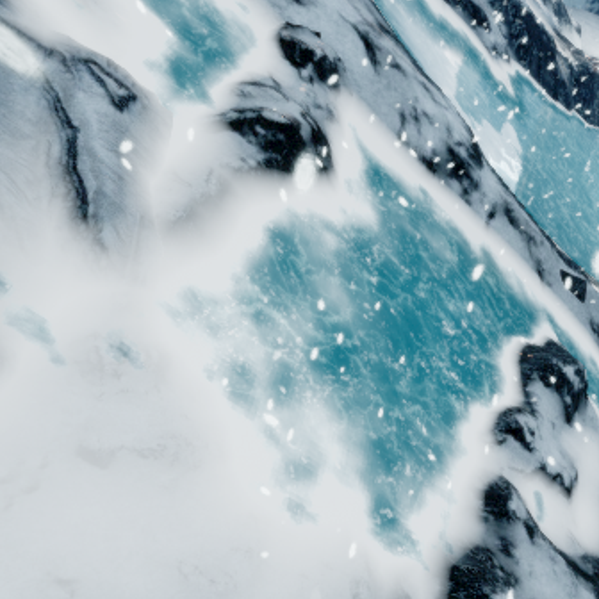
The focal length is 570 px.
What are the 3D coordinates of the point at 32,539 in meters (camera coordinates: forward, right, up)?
(2.95, -1.30, -1.21)

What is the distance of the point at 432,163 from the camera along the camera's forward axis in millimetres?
8571

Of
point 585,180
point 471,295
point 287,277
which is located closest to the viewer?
point 287,277

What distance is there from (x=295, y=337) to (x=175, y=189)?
1.55m

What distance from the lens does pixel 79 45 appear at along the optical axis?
5.03 meters

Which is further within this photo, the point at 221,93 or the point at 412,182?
the point at 412,182

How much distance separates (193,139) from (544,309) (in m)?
6.54

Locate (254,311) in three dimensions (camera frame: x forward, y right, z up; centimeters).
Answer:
(503, -36, -13)

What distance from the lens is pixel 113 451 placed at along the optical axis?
3.40 m

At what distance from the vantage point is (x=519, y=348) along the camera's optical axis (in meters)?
7.56

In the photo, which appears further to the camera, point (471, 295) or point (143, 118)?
point (471, 295)

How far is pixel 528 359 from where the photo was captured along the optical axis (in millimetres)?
7322

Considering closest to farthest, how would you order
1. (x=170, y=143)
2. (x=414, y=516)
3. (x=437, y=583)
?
(x=437, y=583) < (x=414, y=516) < (x=170, y=143)

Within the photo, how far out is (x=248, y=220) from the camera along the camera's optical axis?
5418 millimetres

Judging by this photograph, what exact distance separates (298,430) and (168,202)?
6.71ft

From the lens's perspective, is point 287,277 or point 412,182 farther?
point 412,182

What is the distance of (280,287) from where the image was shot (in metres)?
5.46

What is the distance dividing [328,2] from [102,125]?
199 inches

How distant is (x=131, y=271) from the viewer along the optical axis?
4.20m

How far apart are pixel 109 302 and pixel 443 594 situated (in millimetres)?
3316

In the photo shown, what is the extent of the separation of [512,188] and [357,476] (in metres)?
9.08

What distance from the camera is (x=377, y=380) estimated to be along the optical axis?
18.5 ft

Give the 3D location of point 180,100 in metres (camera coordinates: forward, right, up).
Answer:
(5.87, -1.04, 1.81)
